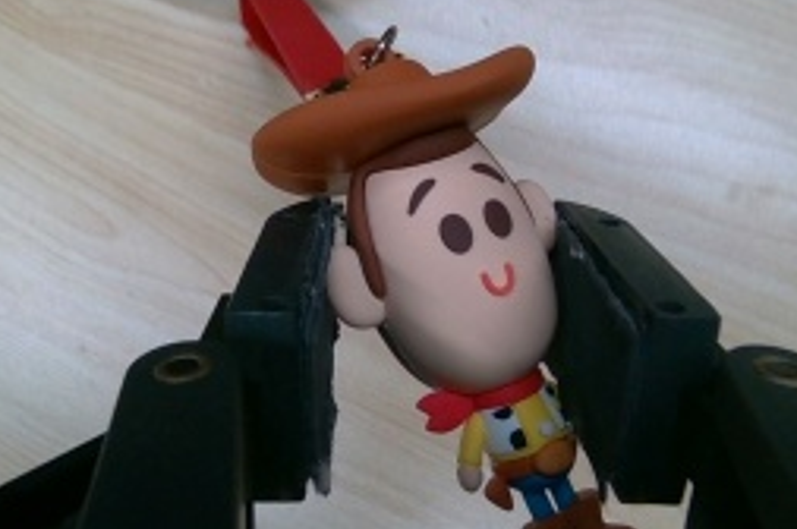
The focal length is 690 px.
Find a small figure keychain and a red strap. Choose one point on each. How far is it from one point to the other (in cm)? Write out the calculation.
Small figure keychain: pixel (439, 275), depth ≈ 9.0 cm
Red strap: pixel (288, 33), depth ≈ 23.1 cm
Gap across the image ≈ 8.3 cm
Depth gap = 23.1 - 9.0 = 14.1 cm
Straight-line distance = sqrt(gap across the image^2 + depth gap^2) = sqrt(8.3^2 + 14.1^2) = 16.4 cm
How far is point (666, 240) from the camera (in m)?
0.23
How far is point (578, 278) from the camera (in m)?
0.09
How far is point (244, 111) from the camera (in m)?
0.24
